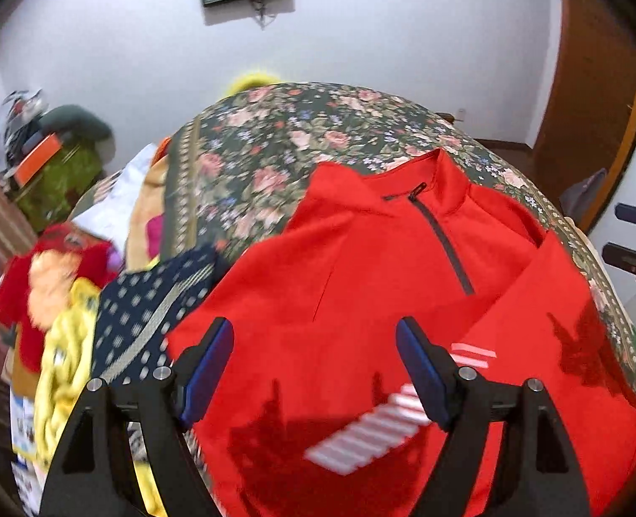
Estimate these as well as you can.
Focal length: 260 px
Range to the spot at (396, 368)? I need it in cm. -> 19.8
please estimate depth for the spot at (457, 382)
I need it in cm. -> 6.8
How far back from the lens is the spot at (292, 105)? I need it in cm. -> 46.0
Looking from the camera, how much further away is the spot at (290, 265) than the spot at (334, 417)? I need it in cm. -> 7.7
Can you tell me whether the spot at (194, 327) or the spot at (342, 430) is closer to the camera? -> spot at (342, 430)
